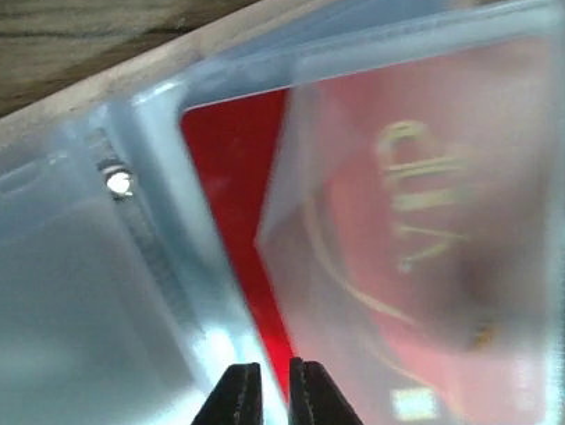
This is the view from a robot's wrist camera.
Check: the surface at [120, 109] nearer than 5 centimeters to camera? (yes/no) No
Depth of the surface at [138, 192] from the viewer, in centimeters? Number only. 8.6
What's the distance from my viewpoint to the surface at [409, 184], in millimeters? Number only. 85
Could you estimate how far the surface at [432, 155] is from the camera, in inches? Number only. 3.2
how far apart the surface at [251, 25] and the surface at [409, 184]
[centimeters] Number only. 3.7
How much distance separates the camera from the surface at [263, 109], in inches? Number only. 3.3
